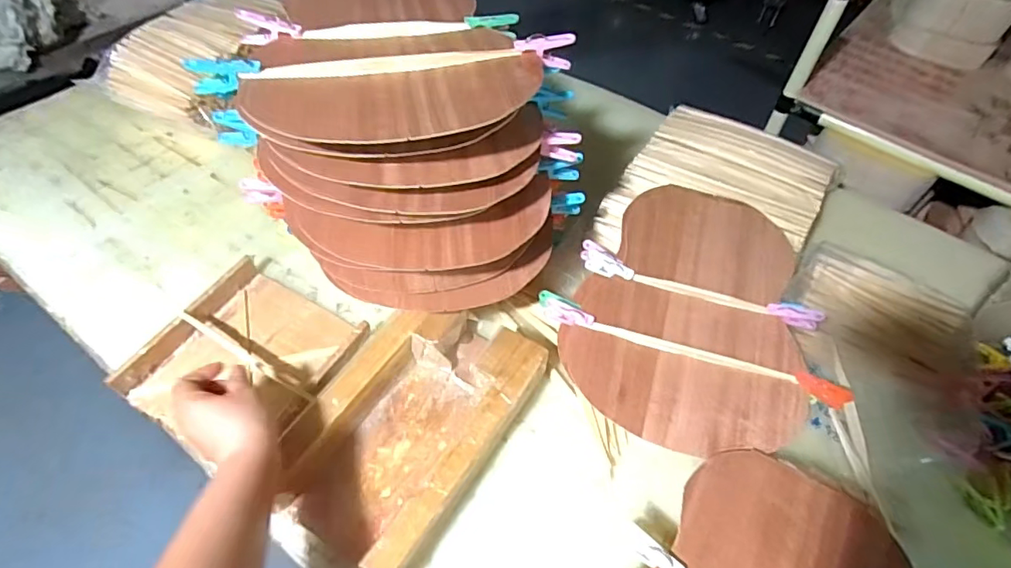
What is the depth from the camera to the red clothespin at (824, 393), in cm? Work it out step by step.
Opposite edges: (795, 376), (853, 400)
Actual span across the view: about 6.6 cm
Apparent span = sqrt((853 - 795)^2 + (400 - 376)^2) = 63 px
Focal length: about 530 px
Distance from the camera = focal length * actual span / apparent span = 530 * 6.6 / 63 = 55.5 cm
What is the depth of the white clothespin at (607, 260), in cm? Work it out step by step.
Opposite edges: (582, 245), (633, 278)
Actual span across the view: about 7.4 cm
Apparent span = sqrt((633 - 582)^2 + (278 - 245)^2) = 61 px
Distance from the camera = focal length * actual span / apparent span = 530 * 7.4 / 61 = 64.3 cm
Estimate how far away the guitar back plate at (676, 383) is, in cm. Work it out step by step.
Opposite edges: (684, 187), (684, 454)
Actual span across the view: about 30.7 cm
Apparent span = 454 - 187 = 267 px
Distance from the camera = focal length * actual span / apparent span = 530 * 30.7 / 267 = 60.9 cm
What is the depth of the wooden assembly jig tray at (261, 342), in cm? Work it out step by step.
Opposite edges: (297, 293), (167, 432)
Actual span across the view: about 21.7 cm
Apparent span = sqrt((297 - 167)^2 + (432 - 293)^2) = 190 px
Distance from the camera = focal length * actual span / apparent span = 530 * 21.7 / 190 = 60.5 cm
